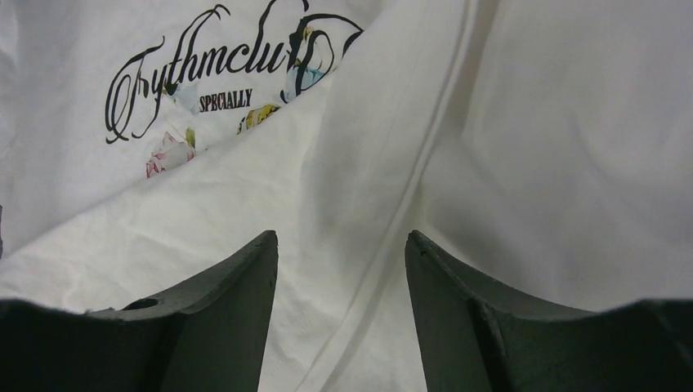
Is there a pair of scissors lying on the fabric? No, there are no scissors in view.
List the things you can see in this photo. White fabric with printed lettering and flowers, two black gripper fingers
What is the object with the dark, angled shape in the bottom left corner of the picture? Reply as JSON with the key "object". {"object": "gripper finger"}
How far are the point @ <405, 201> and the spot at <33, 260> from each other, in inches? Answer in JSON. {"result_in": 13.8}
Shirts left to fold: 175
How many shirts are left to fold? 175 shirts
